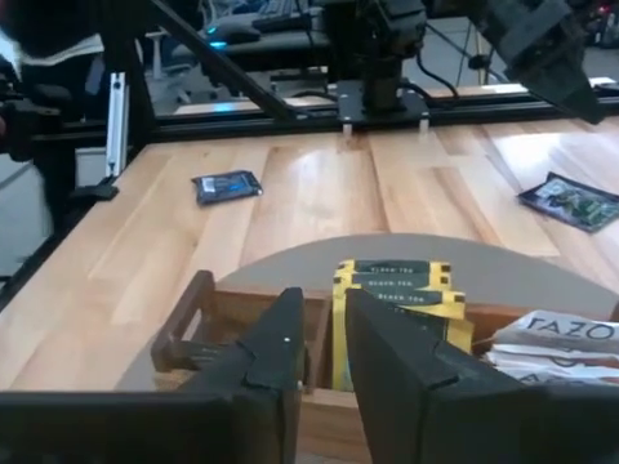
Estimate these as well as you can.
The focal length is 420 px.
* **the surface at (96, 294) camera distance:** 0.349 m
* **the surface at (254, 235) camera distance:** 0.409 m
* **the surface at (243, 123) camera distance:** 0.627 m
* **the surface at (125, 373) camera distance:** 0.278 m
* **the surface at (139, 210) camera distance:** 0.466 m
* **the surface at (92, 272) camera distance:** 0.375 m
